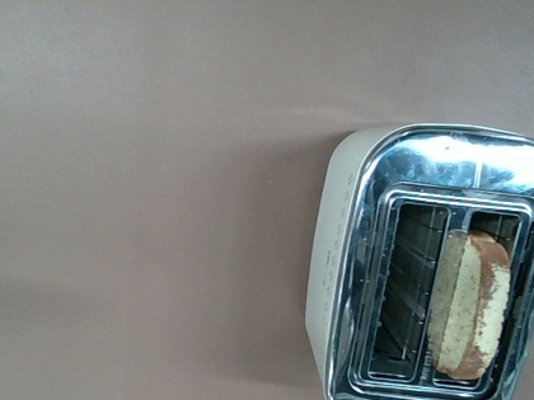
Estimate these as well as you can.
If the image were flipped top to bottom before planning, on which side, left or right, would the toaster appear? right
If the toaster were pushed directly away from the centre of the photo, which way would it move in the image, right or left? right
